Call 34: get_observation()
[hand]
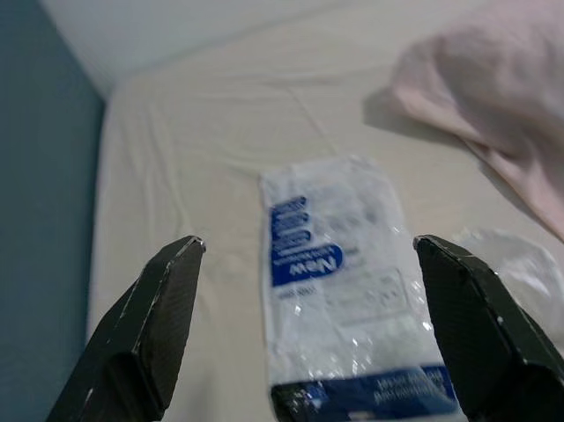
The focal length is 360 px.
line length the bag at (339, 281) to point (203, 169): 297 millimetres
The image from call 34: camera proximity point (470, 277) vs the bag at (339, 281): Point (470, 277)
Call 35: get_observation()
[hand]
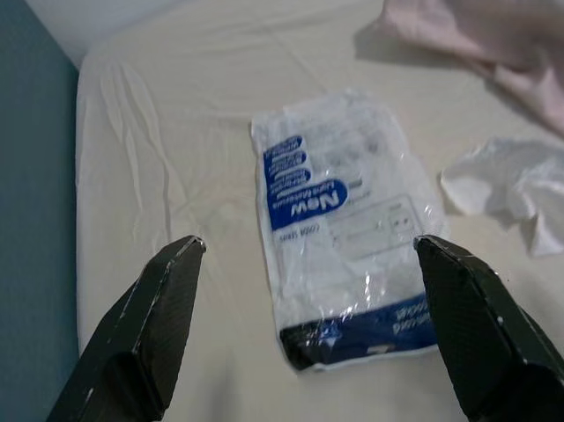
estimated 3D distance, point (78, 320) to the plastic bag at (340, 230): 309 millimetres
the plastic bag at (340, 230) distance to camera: 369 millimetres
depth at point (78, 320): 406 millimetres
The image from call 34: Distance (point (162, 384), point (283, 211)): 408 millimetres
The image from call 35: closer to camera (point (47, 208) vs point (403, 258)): Point (403, 258)
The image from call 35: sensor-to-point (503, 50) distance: 403 millimetres
